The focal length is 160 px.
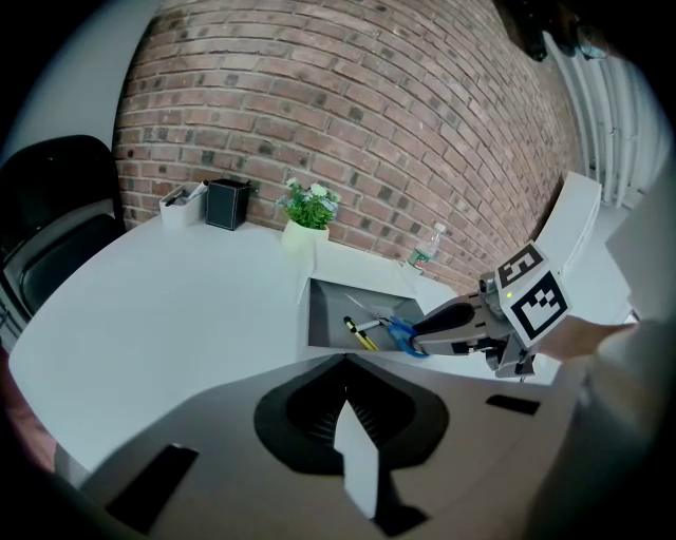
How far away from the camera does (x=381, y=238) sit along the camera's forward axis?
575mm

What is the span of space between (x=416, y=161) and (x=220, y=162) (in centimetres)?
59.8

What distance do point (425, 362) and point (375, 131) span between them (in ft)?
1.956

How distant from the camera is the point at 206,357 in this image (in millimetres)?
144

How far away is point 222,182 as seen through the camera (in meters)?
0.340

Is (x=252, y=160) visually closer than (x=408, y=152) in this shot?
Yes

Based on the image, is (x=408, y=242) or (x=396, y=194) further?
(x=408, y=242)

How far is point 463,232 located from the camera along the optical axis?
606mm

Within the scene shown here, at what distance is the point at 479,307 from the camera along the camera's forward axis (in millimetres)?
165

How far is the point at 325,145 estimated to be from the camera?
1.216 feet

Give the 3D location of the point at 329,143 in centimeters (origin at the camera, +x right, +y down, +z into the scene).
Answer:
(-3.3, -36.1, 37.0)

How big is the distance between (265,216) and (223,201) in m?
0.144

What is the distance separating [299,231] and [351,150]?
282 millimetres

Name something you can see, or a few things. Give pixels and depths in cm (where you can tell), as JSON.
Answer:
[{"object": "table", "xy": [190, 295]}, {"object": "yellow pen", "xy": [360, 335], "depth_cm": 25.6}]

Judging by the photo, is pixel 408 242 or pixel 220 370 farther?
pixel 408 242

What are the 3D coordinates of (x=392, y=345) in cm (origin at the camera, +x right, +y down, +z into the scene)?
(9.7, 13.5, 27.7)

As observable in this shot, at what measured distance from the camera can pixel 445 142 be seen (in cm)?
38.5

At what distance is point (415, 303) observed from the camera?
1.059 feet
